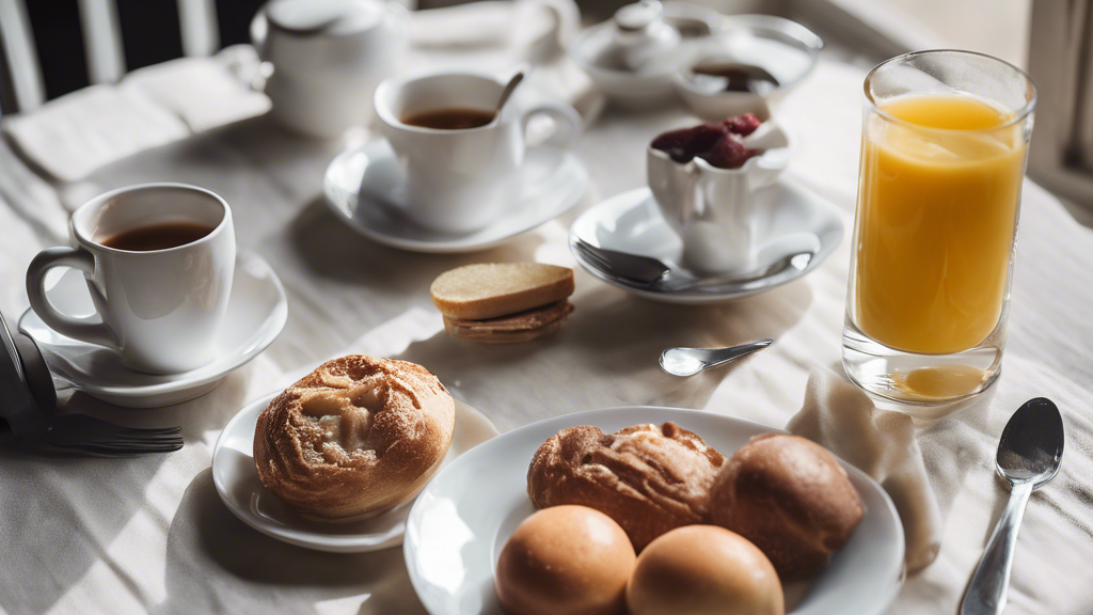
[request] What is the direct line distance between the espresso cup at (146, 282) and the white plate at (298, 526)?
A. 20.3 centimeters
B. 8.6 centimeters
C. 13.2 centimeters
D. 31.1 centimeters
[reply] C
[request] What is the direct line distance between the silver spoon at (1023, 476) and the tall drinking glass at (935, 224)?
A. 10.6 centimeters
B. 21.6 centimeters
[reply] A
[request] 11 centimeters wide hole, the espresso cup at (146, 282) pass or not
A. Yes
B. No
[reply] A
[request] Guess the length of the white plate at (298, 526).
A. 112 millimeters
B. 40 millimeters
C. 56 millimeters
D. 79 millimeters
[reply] A
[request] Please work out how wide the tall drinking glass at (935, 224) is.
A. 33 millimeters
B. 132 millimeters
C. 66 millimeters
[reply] C
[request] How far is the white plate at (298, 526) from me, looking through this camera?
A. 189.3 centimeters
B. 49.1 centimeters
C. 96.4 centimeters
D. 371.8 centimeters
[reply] B
